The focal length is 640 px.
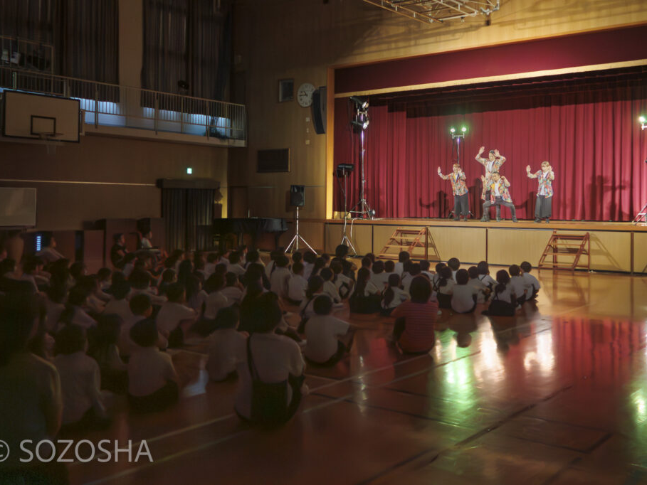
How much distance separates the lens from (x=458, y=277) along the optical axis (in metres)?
7.81

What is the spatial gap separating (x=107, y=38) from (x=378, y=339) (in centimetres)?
1203

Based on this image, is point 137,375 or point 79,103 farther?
point 79,103

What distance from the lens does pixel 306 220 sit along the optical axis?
1661 centimetres

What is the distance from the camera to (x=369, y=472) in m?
3.20

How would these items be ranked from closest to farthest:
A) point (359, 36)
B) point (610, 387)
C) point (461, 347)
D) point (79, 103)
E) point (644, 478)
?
point (644, 478) → point (610, 387) → point (461, 347) → point (79, 103) → point (359, 36)

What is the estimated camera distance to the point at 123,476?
3182 mm

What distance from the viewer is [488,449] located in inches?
137

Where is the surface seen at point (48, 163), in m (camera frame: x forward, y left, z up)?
(13.97, 5.99, 1.72)

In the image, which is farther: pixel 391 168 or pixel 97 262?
pixel 391 168

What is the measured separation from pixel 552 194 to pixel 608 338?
8.46 m

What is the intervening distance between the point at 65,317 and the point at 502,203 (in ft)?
38.0

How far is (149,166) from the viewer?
1594cm

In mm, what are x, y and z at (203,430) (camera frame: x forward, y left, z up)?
(3811, 717, -1123)

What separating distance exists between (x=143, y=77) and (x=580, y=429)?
14.5 m

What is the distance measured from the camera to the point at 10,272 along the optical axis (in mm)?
6025

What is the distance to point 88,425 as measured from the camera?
377cm

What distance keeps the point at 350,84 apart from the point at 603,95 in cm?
593

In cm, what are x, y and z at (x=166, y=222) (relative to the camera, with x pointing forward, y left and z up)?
(1624, 398, 50)

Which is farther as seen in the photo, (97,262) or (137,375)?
(97,262)

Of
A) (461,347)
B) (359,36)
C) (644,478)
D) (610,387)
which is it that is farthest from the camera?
(359,36)

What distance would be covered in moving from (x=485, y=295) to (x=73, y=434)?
587cm

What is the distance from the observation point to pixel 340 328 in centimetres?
512
